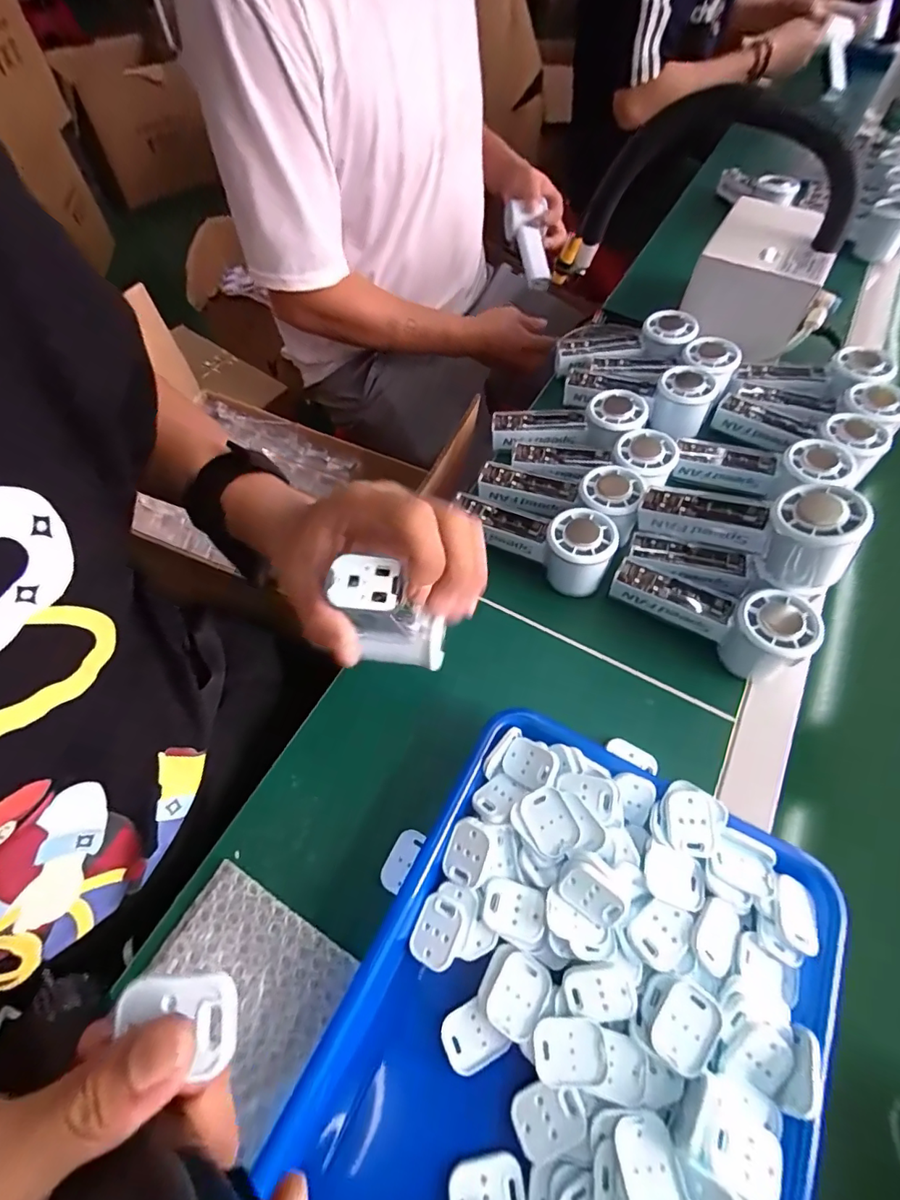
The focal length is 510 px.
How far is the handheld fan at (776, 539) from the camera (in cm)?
40.2
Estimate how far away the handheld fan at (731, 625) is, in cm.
41.5
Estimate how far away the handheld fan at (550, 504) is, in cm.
48.2
